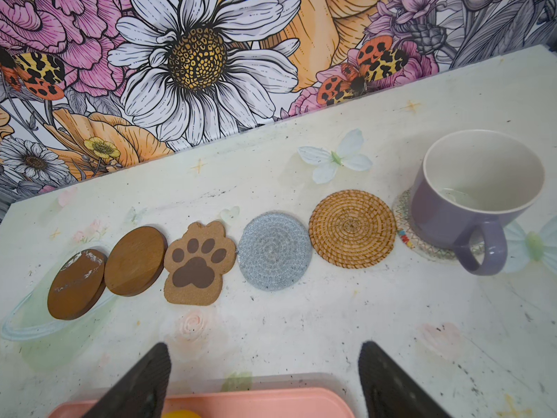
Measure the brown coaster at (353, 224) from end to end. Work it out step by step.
Real size ≈ 10.5 cm
Edges: (345, 267), (359, 190)
Size in pixels = √((359 − 345)² + (267 − 190)²) = 78 px
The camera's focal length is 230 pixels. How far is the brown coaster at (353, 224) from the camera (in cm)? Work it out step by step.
Depth = focal length × real size ÷ size in pixels = 230 × 10.5 ÷ 78 = 31.0 cm
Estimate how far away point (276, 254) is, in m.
0.317
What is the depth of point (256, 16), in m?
0.334
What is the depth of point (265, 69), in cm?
39.3
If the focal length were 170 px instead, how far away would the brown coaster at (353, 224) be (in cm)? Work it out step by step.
Depth = focal length × real size ÷ size in pixels = 170 × 10.5 ÷ 78 = 22.9 cm
